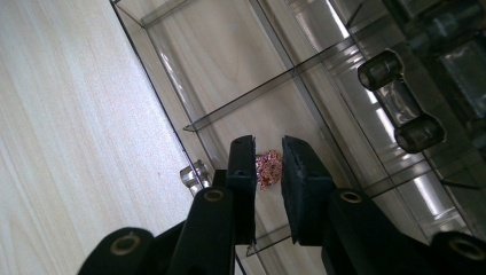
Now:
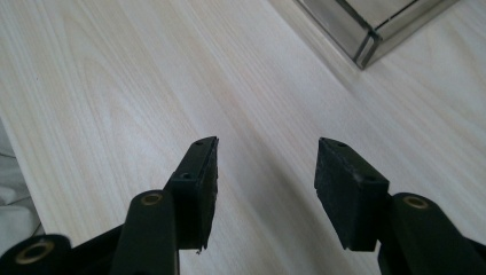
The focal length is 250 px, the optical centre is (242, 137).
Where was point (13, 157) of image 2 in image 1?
out of view
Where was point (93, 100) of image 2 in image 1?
out of view
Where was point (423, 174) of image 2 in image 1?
out of view
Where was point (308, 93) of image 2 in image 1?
out of view
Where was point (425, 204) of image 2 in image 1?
on the gripper
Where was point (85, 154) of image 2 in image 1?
out of view
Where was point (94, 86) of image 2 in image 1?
out of view
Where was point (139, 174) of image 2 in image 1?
out of view
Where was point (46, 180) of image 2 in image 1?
out of view
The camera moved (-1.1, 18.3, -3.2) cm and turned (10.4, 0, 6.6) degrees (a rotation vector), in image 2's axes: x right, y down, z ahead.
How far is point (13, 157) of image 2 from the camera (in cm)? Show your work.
Match in image 1: out of view, so can't triangulate
Depth by eye ≈ 27.0 cm
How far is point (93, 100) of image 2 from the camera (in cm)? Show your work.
Match in image 1: out of view, so can't triangulate
Depth by eye ≈ 15.9 cm
